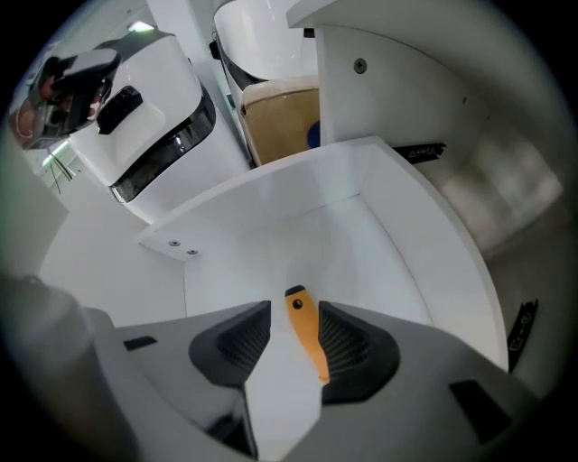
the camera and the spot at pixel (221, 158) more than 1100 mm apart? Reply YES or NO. NO
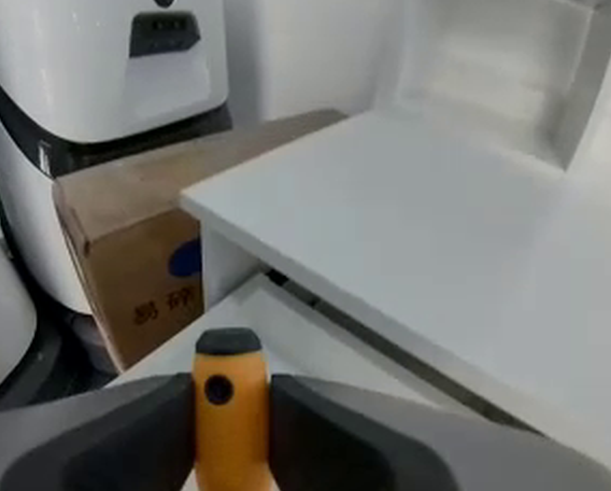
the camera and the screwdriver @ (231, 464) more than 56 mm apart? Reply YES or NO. YES
